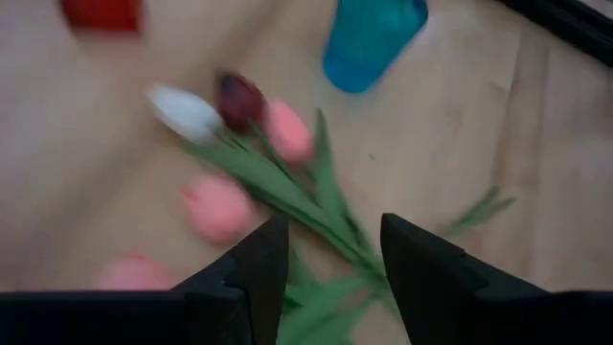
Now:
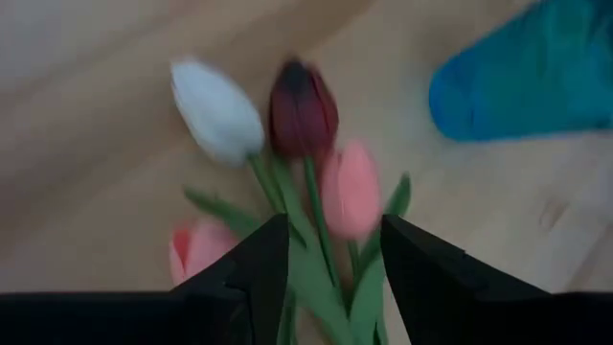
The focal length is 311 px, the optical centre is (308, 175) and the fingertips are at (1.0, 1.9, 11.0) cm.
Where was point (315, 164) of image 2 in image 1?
[259, 126]
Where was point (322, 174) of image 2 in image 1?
[265, 129]
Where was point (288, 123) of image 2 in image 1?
[234, 107]
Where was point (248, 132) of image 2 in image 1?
[210, 119]
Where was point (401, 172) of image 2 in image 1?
[314, 107]
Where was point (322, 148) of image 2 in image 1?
[260, 115]
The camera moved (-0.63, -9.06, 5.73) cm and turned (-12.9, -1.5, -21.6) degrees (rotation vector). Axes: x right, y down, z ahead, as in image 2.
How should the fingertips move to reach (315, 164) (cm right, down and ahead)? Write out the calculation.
Match in image 1: (259, 126)
Lens distortion: small
Corrected for the turn = (259, 126) rotated by (12.9, 1.5, 21.6) degrees = (301, 38)
Parallax in y = 38 - 164 = -126 px
Pixels from centre = 38 - 175 = -137 px
Depth = (focal length · move down - pixels from centre · move ahead) / parallax = (311 · (-9.06) - (-137) · 5.73) / (-126) = (-2817.66 - (-785.01)) / (-126) = -2032.65 / (-126) = 16.1 cm
Right of the camera = (x - centre x) · depth / focal length = (315 - 308) · 16.1 / 311 = 0.4 cm
Down from the camera = (y - centre y) · depth / focal length = (164 - 175) · 16.1 / 311 = -0.6 cm
Offset = (right, down, depth) - fingertips = (0.4, -0.6, 16.1) - (1.0, 1.9, 11.0) = (-0.6, -2.5, 5.1) cm
Would the fingertips close on that exact spot? no
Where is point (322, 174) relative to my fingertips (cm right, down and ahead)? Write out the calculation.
Match in image 1: (265, 129)
Lens distortion: small
Corrected for the turn = (265, 129) rotated by (12.9, 1.5, 21.6) degrees = (305, 43)
Parallax in y = 43 - 174 = -131 px
Pixels from centre = 43 - 175 = -132 px
Depth = (focal length · move down - pixels from centre · move ahead) / parallax = (311 · (-9.06) - (-132) · 5.73) / (-131) = (-2817.66 - (-756.36)) / (-131) = -2061.3 / (-131) = 15.7 cm
Right of the camera = (x - centre x) · depth / focal length = (322 - 308) · 15.7 / 311 = 0.7 cm
Down from the camera = (y - centre y) · depth / focal length = (174 - 175) · 15.7 / 311 = -0.1 cm
Offset = (right, down, depth) - fingertips = (0.7, -0.1, 15.7) - (1.0, 1.9, 11.0) = (-0.3, -2.0, 4.7) cm
Would the fingertips close on that exact spot? no
